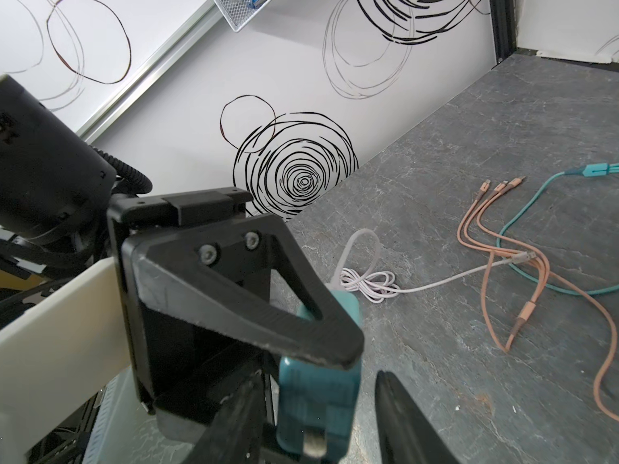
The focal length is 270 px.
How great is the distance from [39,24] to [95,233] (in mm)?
535

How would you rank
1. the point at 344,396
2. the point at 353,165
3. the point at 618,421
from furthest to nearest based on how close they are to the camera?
1. the point at 353,165
2. the point at 618,421
3. the point at 344,396

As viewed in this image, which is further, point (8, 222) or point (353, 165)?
point (353, 165)

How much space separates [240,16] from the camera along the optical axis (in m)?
0.42

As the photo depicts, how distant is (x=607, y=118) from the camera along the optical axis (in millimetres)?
373

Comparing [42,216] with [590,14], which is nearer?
[42,216]

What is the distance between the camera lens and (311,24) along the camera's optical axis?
1.707ft

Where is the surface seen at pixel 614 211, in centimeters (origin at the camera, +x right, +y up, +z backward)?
(36.2, 2.3, -30.9)

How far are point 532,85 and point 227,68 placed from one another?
1.891 ft

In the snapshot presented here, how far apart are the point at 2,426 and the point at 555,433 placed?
37.6cm

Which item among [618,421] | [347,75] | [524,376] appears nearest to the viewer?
[618,421]

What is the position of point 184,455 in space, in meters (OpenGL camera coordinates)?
(-0.207, -0.348, -0.457)

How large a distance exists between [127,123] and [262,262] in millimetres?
589

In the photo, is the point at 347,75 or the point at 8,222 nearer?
the point at 8,222

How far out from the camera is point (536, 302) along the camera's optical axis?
0.30 m

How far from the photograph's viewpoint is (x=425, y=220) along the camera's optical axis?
451mm

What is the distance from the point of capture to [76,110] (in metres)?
0.52

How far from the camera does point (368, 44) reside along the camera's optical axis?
1.832ft

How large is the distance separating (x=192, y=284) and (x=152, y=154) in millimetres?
617

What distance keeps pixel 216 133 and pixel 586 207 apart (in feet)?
2.10

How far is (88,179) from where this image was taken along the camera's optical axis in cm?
14.8

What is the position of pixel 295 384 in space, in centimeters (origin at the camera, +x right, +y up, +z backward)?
(-0.4, -4.6, -8.7)

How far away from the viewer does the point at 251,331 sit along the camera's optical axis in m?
0.09
